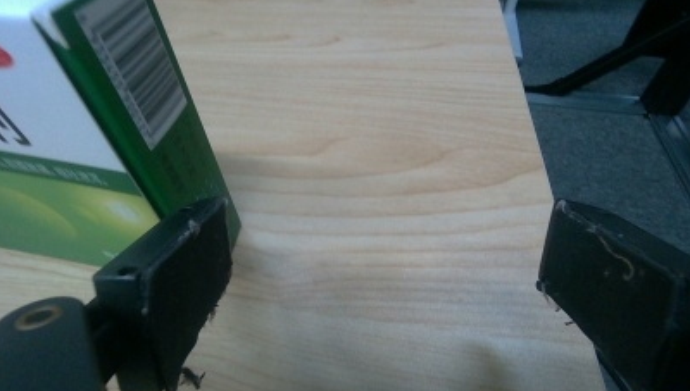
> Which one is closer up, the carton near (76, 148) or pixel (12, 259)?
the carton near (76, 148)
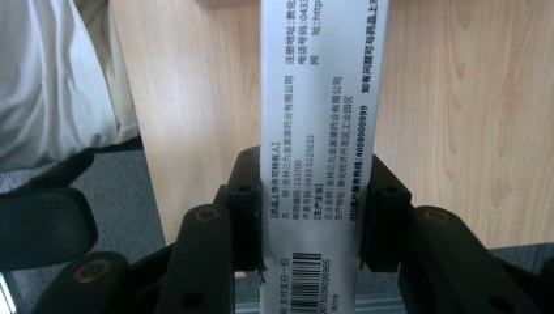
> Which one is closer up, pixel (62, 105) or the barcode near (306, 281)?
the barcode near (306, 281)
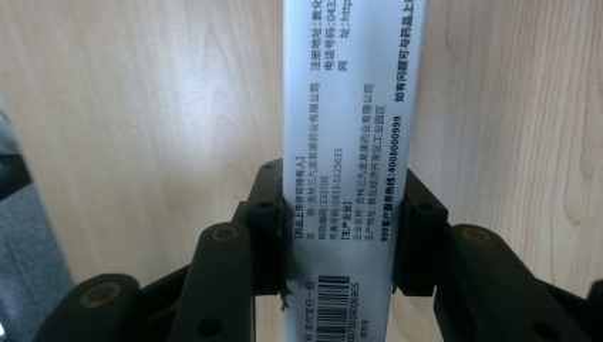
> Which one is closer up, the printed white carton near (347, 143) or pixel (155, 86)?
the printed white carton near (347, 143)
